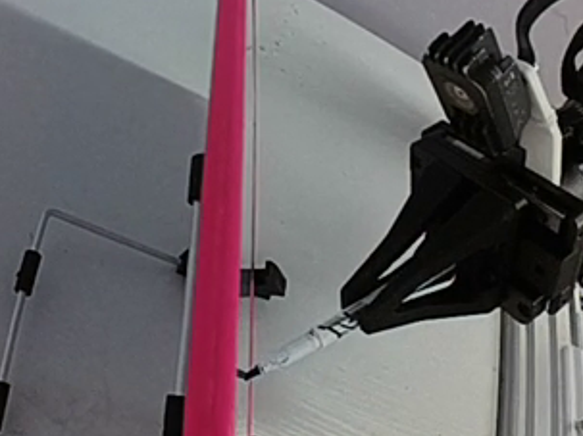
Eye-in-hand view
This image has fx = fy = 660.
Operator: How far is the spot at pixel 443,139 from where the picture was taken in centimetres? Roughly is fine. Just the number.
Robot: 33
Operator: what depth is the spot at pixel 174,267 at
I need it in centimetres. Roughly is fine. Just the number.
Robot: 44
Operator: Depth comparison between the spot at pixel 497,306 and the spot at pixel 312,91: which is farther?
Robot: spot at pixel 312,91
